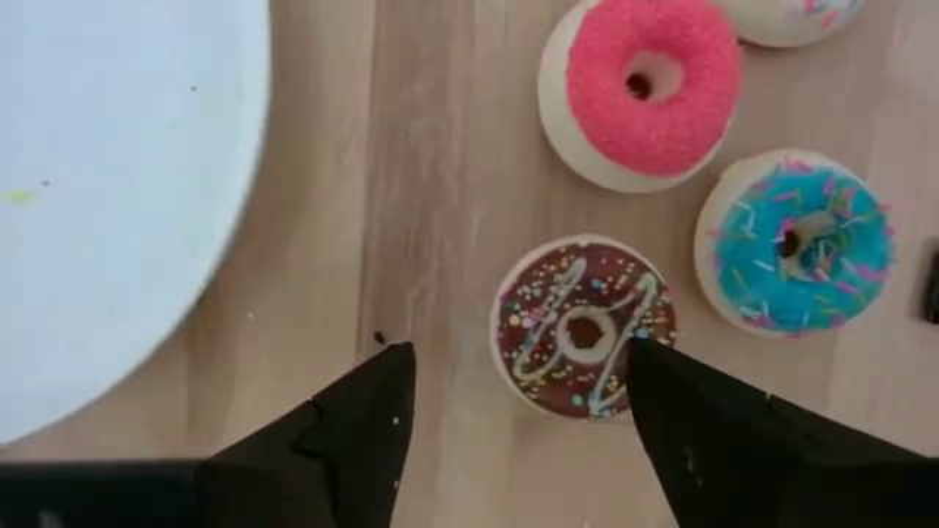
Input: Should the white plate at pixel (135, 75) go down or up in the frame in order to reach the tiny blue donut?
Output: down
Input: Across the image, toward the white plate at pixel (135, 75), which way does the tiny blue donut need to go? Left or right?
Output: left
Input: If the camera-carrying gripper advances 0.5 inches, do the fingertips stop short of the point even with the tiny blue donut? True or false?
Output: true
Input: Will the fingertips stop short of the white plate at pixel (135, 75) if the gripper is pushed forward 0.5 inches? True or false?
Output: true
